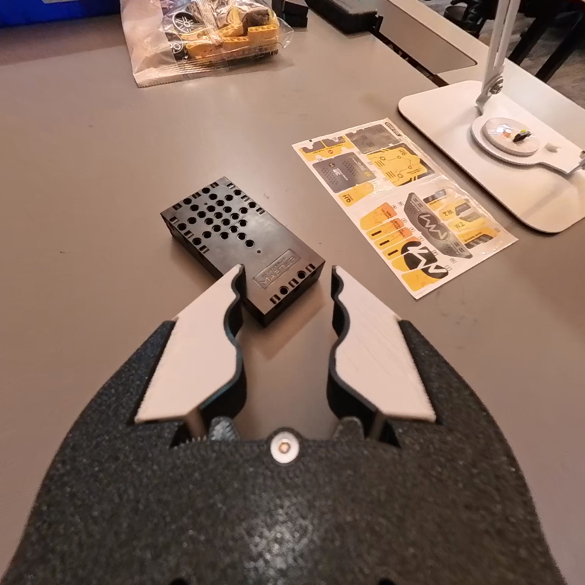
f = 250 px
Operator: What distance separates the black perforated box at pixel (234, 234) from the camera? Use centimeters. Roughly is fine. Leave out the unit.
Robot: 17
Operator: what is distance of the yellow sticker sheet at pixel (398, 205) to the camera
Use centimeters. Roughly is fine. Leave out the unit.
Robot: 23
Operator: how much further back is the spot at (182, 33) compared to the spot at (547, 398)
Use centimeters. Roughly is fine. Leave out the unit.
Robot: 11
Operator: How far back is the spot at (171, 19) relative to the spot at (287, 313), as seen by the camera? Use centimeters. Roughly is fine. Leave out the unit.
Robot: 10
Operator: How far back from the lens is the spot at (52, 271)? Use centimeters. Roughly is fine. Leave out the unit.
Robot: 17
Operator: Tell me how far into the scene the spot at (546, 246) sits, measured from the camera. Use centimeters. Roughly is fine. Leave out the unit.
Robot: 22
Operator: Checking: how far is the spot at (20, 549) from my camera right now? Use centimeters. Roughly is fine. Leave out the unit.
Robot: 10
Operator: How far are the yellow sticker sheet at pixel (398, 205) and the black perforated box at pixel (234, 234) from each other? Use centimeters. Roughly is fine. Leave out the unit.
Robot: 16
